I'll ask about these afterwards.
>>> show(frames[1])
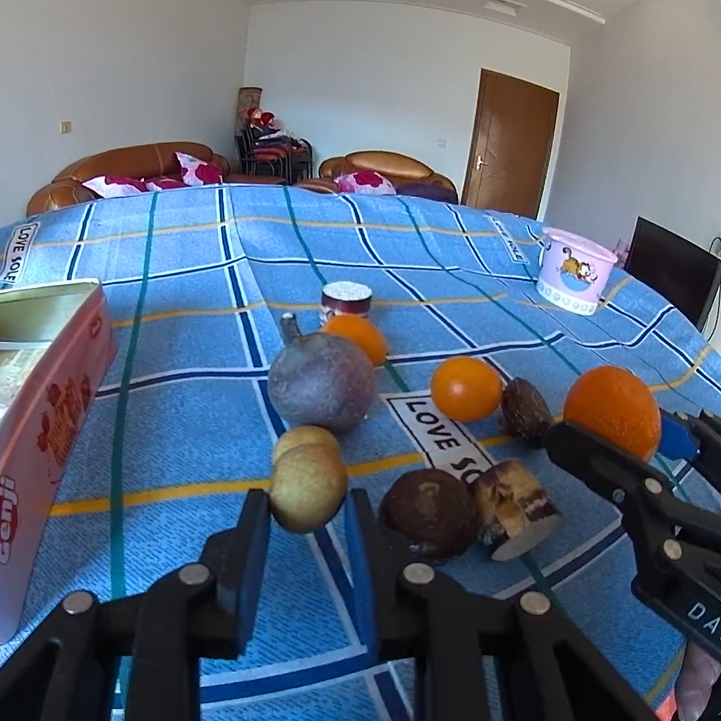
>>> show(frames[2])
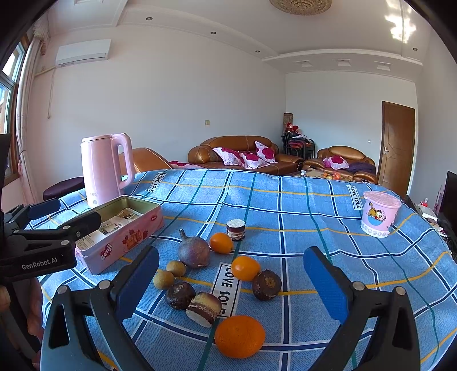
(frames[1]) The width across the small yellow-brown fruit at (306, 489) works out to one inch.
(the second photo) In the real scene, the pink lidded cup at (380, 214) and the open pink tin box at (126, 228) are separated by twenty inches, point to point.
